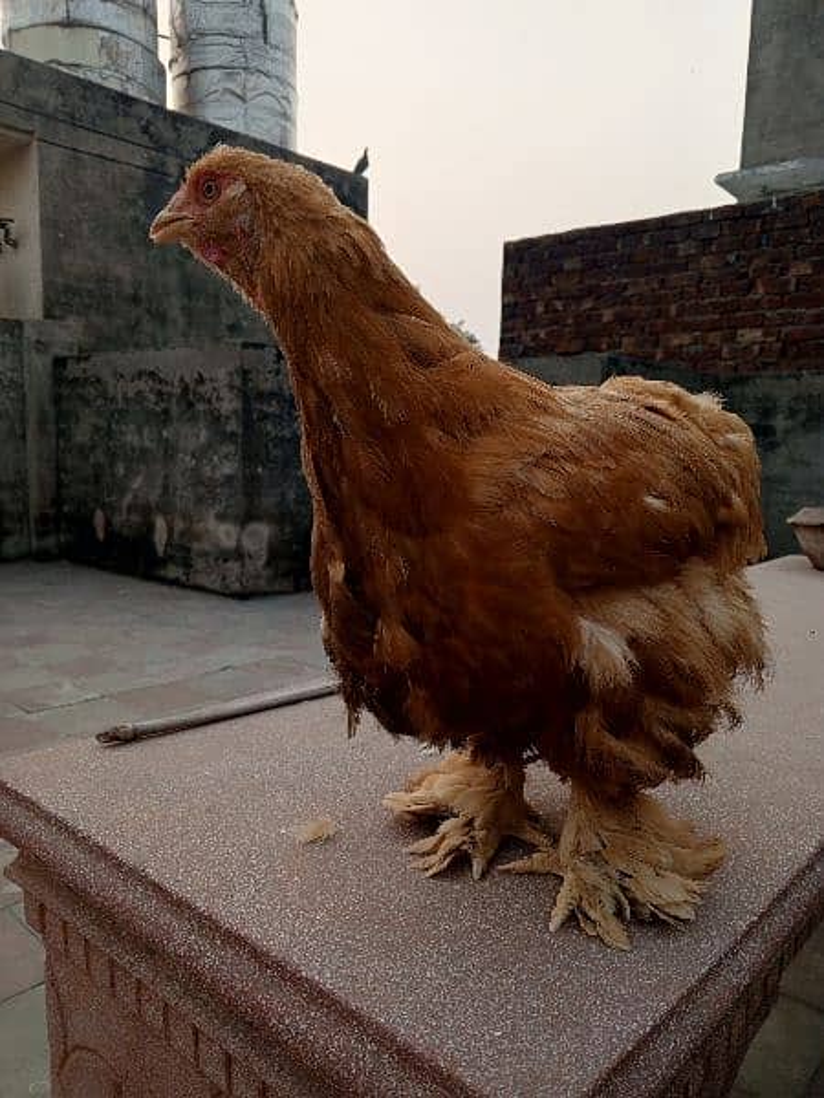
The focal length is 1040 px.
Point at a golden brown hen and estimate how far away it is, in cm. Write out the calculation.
Location: (504, 549)
Endpoints: (235, 149), (702, 884)
Apparent size = sqrt((702 - 235)^2 + (884 - 149)^2) = 871 px
Actual size: about 48.0 cm
Distance = focal length * actual size / apparent size = 1040 * 48.0 / 871 = 57.3 cm
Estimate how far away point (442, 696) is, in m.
0.58
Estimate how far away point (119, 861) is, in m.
0.67
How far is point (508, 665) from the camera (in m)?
0.56
